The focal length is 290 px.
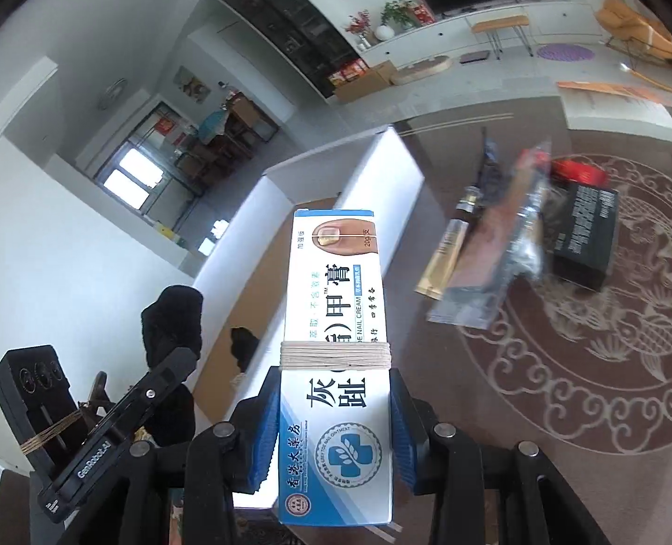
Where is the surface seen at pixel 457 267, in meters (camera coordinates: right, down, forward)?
(0.121, -0.007, 0.271)

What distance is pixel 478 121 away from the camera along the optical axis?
0.397 metres

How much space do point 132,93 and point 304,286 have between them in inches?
251.55

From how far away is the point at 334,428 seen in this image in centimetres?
8.8

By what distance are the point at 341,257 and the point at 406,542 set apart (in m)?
0.231

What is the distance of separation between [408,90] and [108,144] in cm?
511.5

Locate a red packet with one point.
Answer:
(580, 170)

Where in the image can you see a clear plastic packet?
(500,252)

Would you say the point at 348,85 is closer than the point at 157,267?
No

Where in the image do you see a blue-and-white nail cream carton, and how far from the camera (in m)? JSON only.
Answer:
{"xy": [336, 308], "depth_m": 0.112}

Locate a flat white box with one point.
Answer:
[617, 107]

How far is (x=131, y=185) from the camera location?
4.194m

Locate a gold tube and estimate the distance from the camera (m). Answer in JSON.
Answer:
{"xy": [446, 257], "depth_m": 0.281}

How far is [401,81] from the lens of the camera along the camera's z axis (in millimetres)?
2209

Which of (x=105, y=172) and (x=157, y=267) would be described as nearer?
(x=157, y=267)

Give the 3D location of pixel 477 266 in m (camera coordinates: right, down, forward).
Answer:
(0.123, -0.007, 0.230)

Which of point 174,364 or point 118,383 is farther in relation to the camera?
point 118,383

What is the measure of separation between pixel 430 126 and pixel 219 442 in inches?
22.16

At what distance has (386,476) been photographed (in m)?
0.080

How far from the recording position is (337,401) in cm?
9.2

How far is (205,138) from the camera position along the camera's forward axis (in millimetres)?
3873

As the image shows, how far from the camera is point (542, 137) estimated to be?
0.967 ft

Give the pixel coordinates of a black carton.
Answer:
(584,233)
